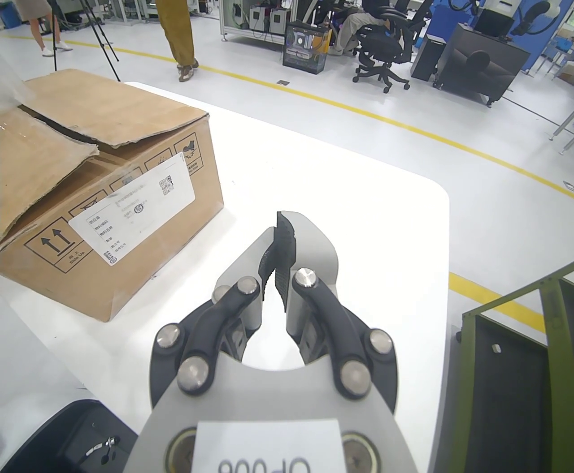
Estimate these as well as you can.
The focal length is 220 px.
The white label @ (131, 208) length (millimeters)? No need to be exact. Spell it out. one hundred twenty-seven millimetres
What is the distance between the white label @ (131, 208) and the box @ (89, 179), measured point to point (millimeters)? No need to be exact. Spell it out. forty-eight millimetres
